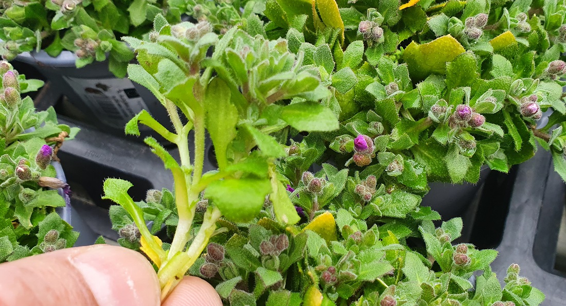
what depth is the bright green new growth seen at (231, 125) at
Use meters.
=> About 0.140 meters
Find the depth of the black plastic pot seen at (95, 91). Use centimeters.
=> About 31.6 centimeters
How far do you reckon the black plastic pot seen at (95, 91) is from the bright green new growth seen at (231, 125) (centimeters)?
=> About 20.2 centimeters
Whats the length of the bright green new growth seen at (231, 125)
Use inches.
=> About 2.8 inches
